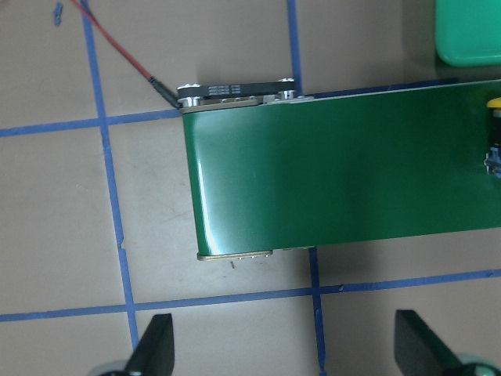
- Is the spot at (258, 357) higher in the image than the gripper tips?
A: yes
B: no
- B
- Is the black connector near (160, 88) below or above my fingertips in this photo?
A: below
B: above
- B
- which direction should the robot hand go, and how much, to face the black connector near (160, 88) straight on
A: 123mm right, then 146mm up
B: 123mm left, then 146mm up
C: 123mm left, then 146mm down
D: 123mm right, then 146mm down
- B
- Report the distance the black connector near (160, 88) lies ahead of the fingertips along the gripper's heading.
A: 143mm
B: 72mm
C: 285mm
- C
